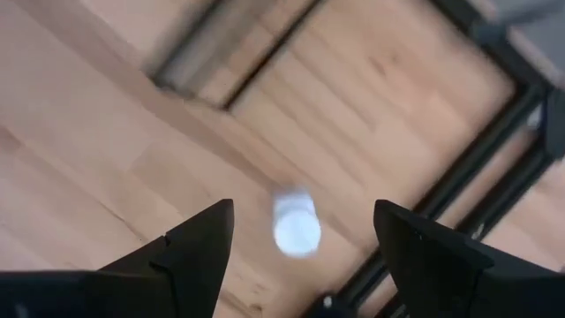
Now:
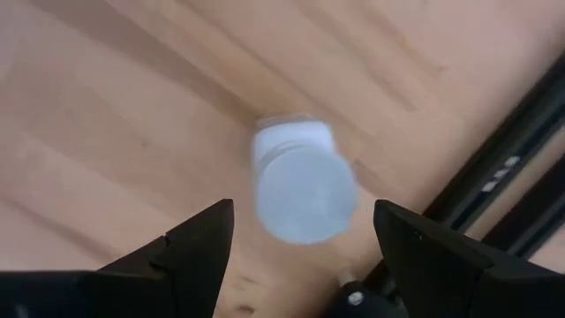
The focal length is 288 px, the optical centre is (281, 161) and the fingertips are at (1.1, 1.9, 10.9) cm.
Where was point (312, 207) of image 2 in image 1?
[302, 237]
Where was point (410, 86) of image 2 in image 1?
[364, 173]
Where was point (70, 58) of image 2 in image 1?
[175, 148]
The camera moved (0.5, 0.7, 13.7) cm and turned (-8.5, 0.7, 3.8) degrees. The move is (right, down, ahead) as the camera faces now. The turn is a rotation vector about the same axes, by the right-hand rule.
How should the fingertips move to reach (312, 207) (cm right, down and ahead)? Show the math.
Match in image 1: (302, 237)
Lens distortion: small, but the shift is too small to rely on once the turn is undone
Depth: about 11.2 cm
Right of the camera = (x - centre x) * depth / focal length = (312 - 281) * 11.2 / 288 = 1.2 cm
Down from the camera = (y - centre y) * depth / focal length = (207 - 161) * 11.2 / 288 = 1.8 cm
From the fingertips = (right, down, depth) - fingertips = (1.2, 1.8, 11.2) - (1.1, 1.9, 10.9) = (0.1, -0.1, 0.3) cm
Would closing now pinch that exact spot? yes
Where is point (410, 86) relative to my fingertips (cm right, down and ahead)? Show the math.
Match in image 1: (364, 173)
Lens distortion: small
Corrected for the turn = (364, 173) rotated by (8.5, -0.7, -3.8) degrees = (360, 125)
Shift in x = 360 - 410 = -50 px
Pixels from centre = 360 - 281 = 79 px
Depth = (focal length * move right - pixels from centre * move ahead) / shift = (288 * 0.5 - 79 * 13.7) / (-50) = (144 - 1082.3) / (-50) = -938.3 / (-50) = 18.8 cm
Right of the camera = (x - centre x) * depth / focal length = (410 - 281) * 18.8 / 288 = 8.4 cm
Down from the camera = (y - centre y) * depth / focal length = (86 - 161) * 18.8 / 288 = -4.9 cm
From the fingertips = (right, down, depth) - fingertips = (8.4, -4.9, 18.8) - (1.1, 1.9, 10.9) = (7.3, -6.8, 7.9) cm
Would closing now pinch that exact spot? no
